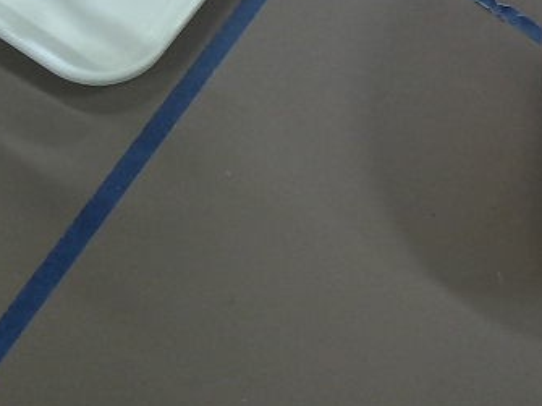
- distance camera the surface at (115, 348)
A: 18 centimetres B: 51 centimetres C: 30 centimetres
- C: 30 centimetres
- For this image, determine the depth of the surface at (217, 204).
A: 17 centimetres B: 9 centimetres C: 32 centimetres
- C: 32 centimetres
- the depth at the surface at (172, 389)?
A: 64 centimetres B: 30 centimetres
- B: 30 centimetres
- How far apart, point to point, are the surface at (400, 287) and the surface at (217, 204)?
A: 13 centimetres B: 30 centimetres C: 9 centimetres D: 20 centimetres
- C: 9 centimetres
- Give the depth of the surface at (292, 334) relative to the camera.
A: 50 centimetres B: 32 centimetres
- B: 32 centimetres
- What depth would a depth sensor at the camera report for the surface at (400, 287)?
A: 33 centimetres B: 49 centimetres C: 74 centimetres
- A: 33 centimetres
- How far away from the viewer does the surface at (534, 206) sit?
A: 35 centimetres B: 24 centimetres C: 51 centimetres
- A: 35 centimetres
